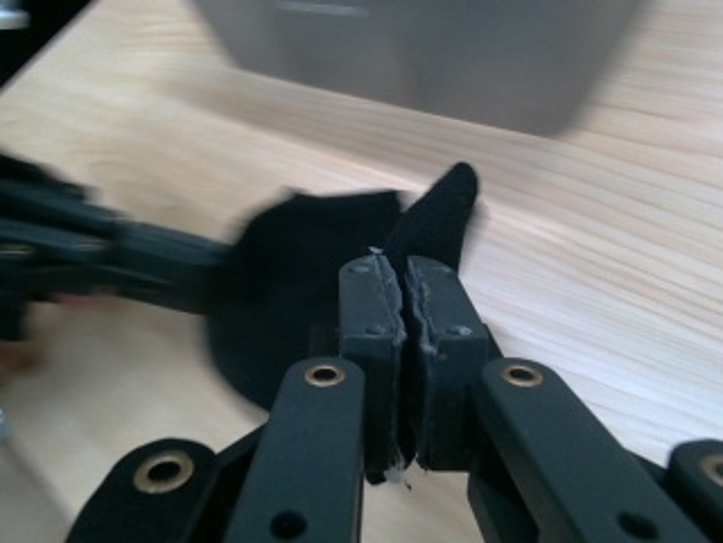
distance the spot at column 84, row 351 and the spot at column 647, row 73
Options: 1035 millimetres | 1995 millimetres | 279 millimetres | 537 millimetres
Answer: 279 millimetres
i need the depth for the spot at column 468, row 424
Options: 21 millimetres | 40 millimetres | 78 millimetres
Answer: 78 millimetres
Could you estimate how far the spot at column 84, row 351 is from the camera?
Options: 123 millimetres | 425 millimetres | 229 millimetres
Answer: 229 millimetres
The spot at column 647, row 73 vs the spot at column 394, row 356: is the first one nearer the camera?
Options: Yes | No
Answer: No
